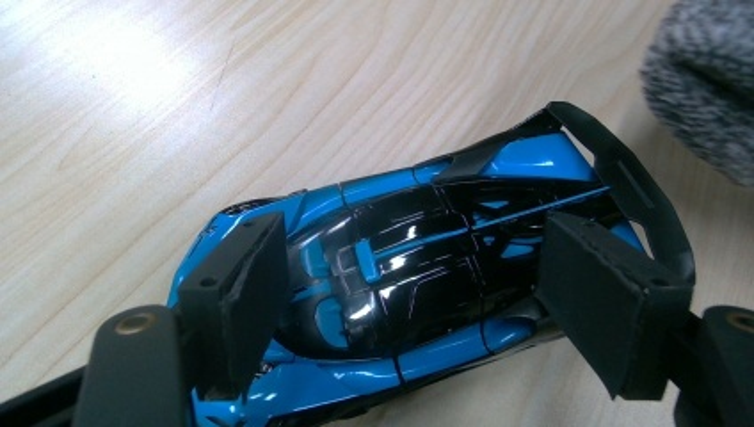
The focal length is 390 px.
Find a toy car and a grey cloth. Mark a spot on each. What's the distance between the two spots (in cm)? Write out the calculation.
Toy car: pixel (415, 241), depth: about 9.4 cm
Grey cloth: pixel (697, 70), depth: about 10.1 cm
Difference across the image: about 8.7 cm
Depth difference = 10.1 - 9.4 = 0.7 cm
Total distance = sqrt(difference across the image^2 + depth difference^2) = sqrt(8.7^2 + 0.7^2) = 8.7 cm
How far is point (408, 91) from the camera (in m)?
0.174
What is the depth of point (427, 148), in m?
0.160
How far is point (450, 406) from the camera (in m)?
0.116
